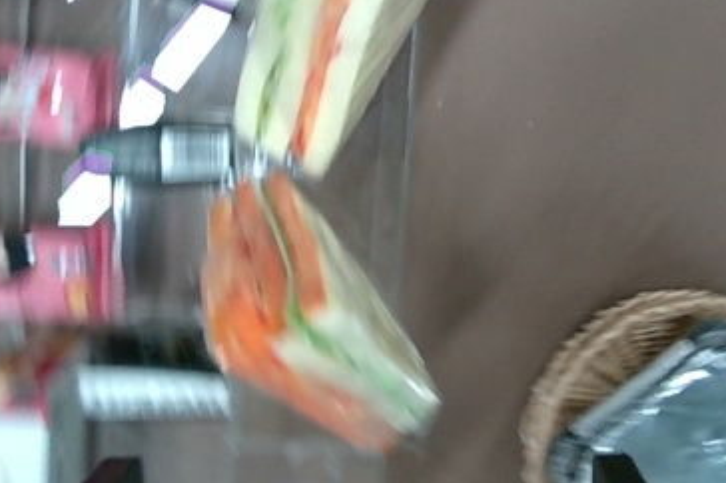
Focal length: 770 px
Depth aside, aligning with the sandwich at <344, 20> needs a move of 2.2cm left and 10.3cm up.
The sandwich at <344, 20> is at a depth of 29.6cm.
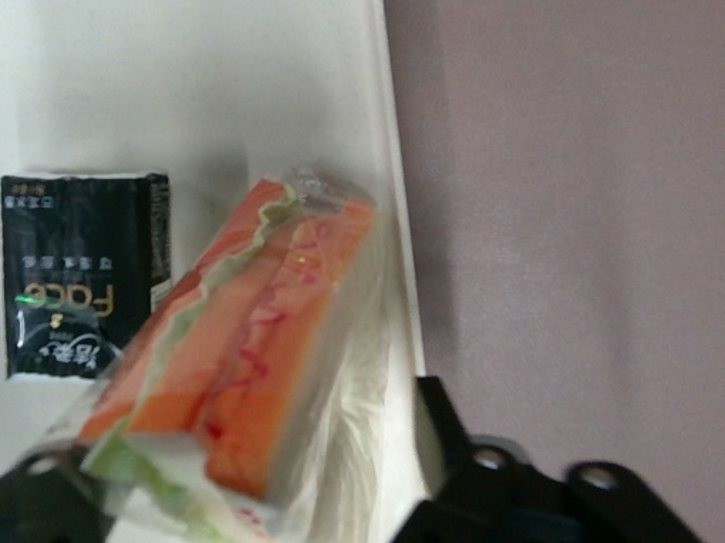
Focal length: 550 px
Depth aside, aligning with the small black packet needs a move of 7.1cm left and 2.6cm up.
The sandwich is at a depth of 12.3cm.
